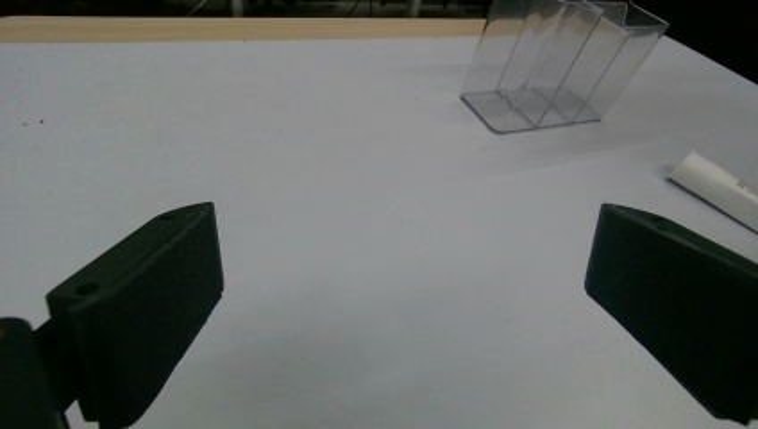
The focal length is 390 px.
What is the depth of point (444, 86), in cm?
34.5
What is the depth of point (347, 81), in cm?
32.3
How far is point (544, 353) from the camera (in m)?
0.18
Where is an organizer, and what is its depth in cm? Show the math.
Location: (562, 52)
Edges: (471, 66), (639, 66)
Apparent span = 639 − 471 = 168 px
Real span ≈ 13.9 cm
Depth = focal length × real span / apparent span = 390 × 13.9 / 168 = 32.3 cm
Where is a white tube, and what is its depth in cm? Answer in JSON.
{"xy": [698, 174], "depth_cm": 29.8}
